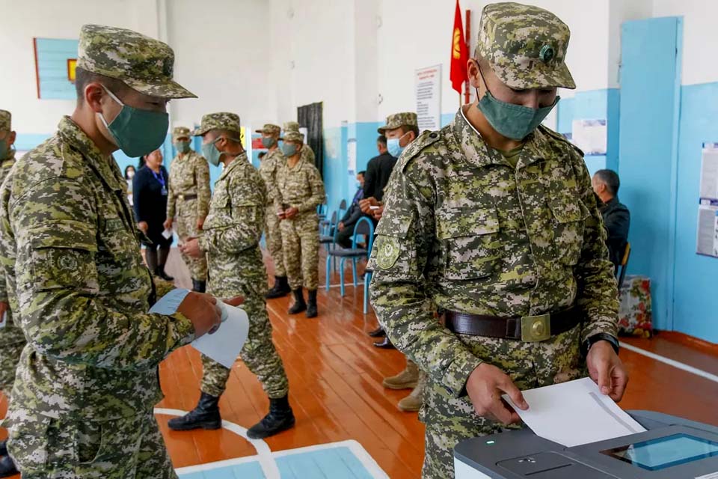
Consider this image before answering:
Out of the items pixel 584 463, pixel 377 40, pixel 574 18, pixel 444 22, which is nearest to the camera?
pixel 584 463

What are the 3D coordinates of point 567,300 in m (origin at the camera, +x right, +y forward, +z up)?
(0.50, 1.44, -0.15)

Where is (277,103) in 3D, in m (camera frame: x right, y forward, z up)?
(-1.64, 12.08, 2.72)

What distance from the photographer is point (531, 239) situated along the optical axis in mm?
1380

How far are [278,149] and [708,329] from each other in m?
4.53

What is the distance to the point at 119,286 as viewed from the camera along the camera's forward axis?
141cm

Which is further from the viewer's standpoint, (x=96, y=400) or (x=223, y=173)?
(x=223, y=173)

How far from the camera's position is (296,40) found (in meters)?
11.0

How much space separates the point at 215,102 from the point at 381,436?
32.1ft

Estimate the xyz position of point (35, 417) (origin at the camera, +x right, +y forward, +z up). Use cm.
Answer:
(-73, 136, -40)

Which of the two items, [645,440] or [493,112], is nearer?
[645,440]

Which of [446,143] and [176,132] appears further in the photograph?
[176,132]

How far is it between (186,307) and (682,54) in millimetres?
4054

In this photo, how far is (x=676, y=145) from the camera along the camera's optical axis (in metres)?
4.27

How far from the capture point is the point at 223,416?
3.39m

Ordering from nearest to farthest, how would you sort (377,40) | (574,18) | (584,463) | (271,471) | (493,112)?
(584,463), (493,112), (271,471), (574,18), (377,40)

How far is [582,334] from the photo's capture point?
149 cm

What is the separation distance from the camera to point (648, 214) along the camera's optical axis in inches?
177

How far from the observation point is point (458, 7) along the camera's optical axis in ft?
18.9

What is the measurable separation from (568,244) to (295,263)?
443 centimetres

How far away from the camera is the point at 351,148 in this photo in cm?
875

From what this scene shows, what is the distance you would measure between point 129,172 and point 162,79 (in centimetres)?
914

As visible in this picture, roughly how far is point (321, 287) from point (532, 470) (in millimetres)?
5980
